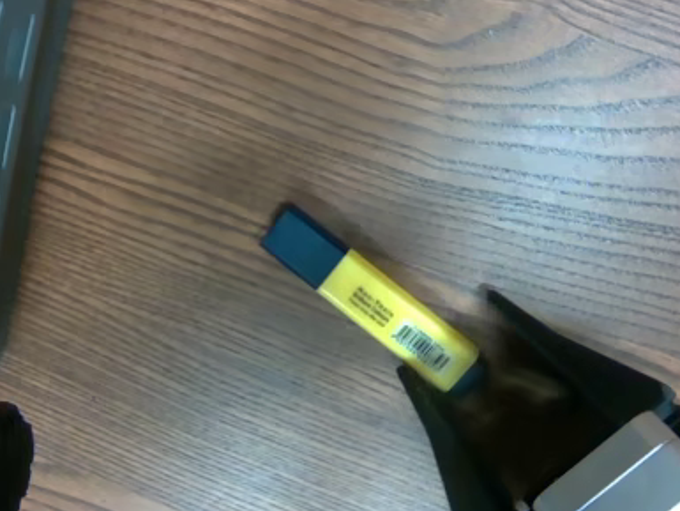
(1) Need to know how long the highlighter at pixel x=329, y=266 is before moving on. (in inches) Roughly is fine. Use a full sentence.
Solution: The true length of the highlighter at pixel x=329, y=266, not its pixel size, is 5in.
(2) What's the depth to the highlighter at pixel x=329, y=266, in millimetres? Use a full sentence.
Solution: Looking through the camera, the highlighter at pixel x=329, y=266 is about 252mm away.
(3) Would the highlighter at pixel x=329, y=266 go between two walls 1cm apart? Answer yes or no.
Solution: no
